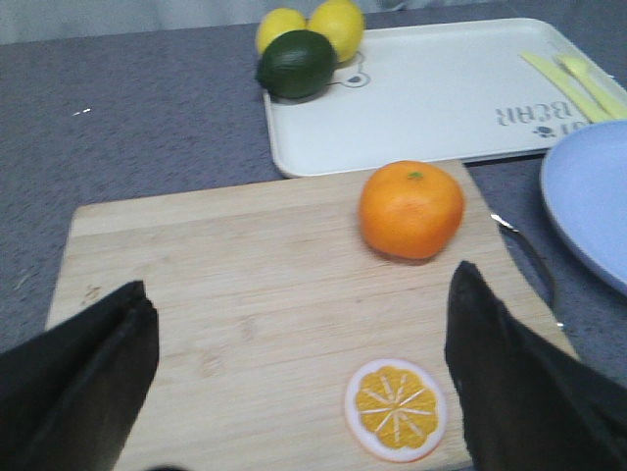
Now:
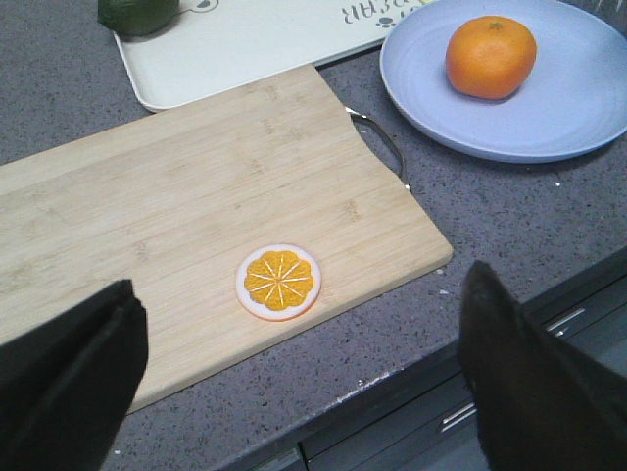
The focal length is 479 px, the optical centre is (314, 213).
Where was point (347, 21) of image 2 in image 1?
[501, 122]
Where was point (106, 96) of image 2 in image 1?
[242, 150]
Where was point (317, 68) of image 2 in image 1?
[465, 165]
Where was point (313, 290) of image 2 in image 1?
[435, 432]
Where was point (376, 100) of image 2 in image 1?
[526, 213]
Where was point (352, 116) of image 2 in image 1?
[499, 225]
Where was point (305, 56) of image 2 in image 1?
[453, 150]
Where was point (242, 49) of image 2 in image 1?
[385, 129]
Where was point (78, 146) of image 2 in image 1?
[208, 196]
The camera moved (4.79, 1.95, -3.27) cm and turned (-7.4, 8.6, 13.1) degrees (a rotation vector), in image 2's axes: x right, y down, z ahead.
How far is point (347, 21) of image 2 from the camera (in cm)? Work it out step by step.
Same point in image 1: (501, 122)
Lens distortion: small
Corrected for the turn = (501, 122) rotated by (7.4, -8.6, -13.1) degrees = (396, 29)
Parallax in x = 396 − 347 = 49 px
Pixels from centre = 396 − 314 = 82 px
Depth = (focal length × move right − pixels from centre × move ahead) / parallax = (479 × 4.79 − 82 × (-3.27)) / 49 = (2294.41 − (-268.14)) / 49 = 2562.55 / 49 = 52.3 cm
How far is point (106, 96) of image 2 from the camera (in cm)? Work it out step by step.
Same point in image 1: (242, 150)
Lens distortion: small
Corrected for the turn = (242, 150) rotated by (7.4, -8.6, -13.1) degrees = (143, 110)
Parallax in x = 143 − 106 = 37 px
Pixels from centre = 143 − 314 = -171 px
Depth = (focal length × move right − pixels from centre × move ahead) / parallax = (479 × 4.79 − (-171) × (-3.27)) / 37 = (2294.41 − 559.17) / 37 = 1735.24 / 37 = 46.9 cm
